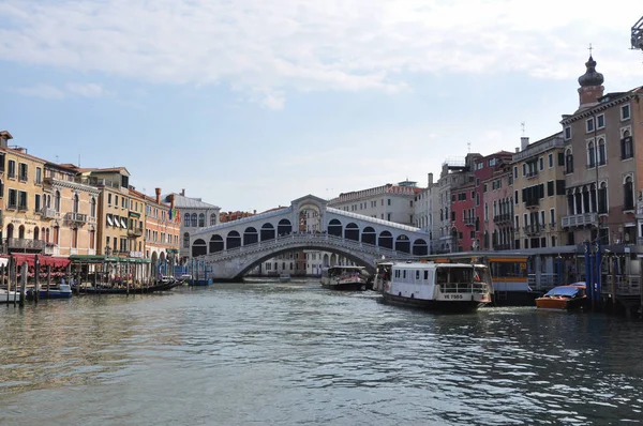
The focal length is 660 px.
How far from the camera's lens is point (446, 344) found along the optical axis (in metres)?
16.5

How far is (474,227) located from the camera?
51.5 metres

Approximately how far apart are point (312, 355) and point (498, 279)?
17.4 metres

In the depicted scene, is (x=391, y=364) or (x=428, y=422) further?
(x=391, y=364)

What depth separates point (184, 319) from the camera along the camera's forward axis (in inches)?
886

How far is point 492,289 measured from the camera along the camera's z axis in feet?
87.9

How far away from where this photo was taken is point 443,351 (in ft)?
49.9

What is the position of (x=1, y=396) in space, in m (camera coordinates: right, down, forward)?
(-4.95, 2.84, 10.25)

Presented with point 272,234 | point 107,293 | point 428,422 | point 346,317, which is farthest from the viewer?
point 272,234

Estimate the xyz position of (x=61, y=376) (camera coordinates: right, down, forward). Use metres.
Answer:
(-4.64, 2.91, 11.81)

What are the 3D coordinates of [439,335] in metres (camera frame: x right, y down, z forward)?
(3.27, 3.38, 18.27)

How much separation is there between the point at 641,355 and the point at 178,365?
9923 millimetres

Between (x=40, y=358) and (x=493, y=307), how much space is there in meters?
19.5

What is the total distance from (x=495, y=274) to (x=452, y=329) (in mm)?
10715

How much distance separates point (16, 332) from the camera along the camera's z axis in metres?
17.7

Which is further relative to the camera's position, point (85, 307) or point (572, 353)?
point (85, 307)

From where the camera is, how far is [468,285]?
985 inches

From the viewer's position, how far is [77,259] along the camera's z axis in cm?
3697

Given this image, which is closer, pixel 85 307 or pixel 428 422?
pixel 428 422

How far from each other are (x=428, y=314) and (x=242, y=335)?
30.7 ft

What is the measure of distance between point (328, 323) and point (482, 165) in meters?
33.6

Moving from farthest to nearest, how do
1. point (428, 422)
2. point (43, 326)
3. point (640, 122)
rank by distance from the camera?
1. point (640, 122)
2. point (43, 326)
3. point (428, 422)

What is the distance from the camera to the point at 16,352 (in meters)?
14.3
